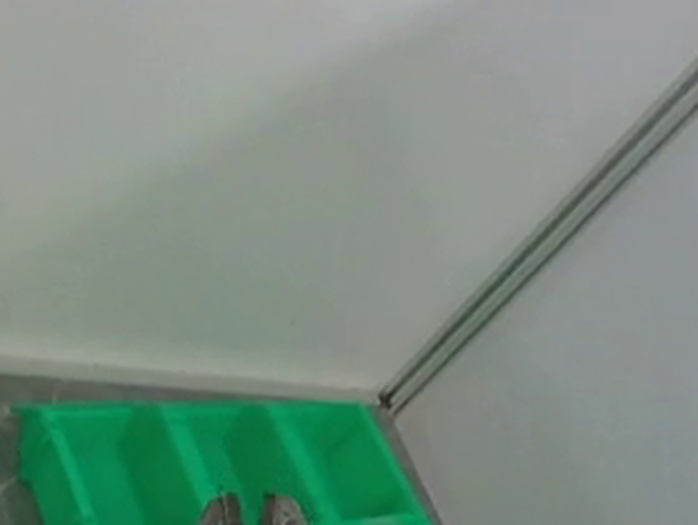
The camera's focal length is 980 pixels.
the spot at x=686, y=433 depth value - 93.7 centimetres
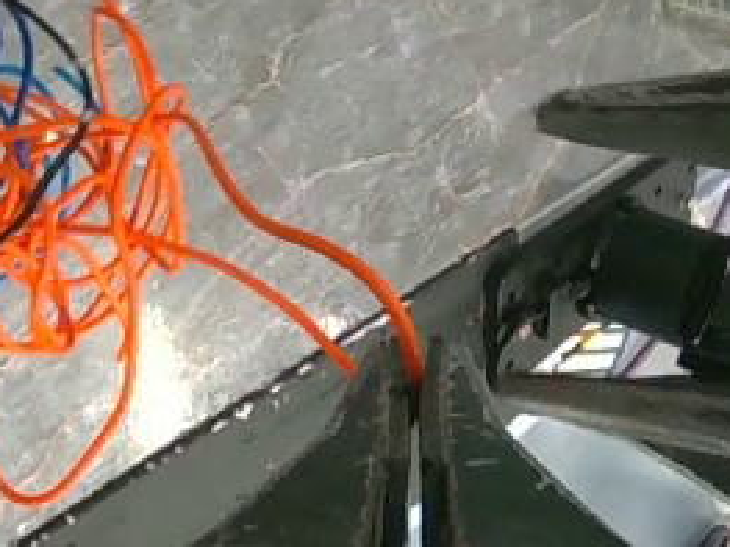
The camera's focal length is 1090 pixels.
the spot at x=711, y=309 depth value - 50.2 centimetres
